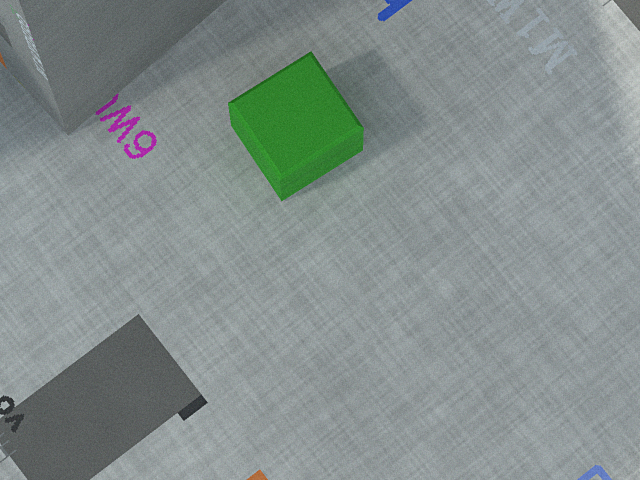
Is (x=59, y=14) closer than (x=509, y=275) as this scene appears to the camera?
Yes

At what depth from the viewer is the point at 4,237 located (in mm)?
858

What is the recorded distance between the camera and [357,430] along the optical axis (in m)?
0.84

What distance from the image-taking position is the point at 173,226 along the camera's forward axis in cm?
85.9

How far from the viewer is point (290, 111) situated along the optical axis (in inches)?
32.97

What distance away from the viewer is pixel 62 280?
85.5cm

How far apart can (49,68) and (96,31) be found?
19 millimetres

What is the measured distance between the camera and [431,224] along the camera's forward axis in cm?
85.8

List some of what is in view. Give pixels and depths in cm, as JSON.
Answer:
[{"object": "block", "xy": [296, 126], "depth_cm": 83.6}]

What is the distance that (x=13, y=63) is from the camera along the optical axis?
33.31 inches

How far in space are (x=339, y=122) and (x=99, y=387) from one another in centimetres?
11.9

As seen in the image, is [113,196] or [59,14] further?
[113,196]

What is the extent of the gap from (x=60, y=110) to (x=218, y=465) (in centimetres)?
12.9

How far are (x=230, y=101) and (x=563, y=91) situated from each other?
117mm

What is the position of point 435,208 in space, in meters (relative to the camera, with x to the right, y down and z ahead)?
(0.039, -0.011, 0.860)

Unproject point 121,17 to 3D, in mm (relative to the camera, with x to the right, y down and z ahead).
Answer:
(-63, -71, 810)

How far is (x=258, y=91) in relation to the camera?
2.753 feet
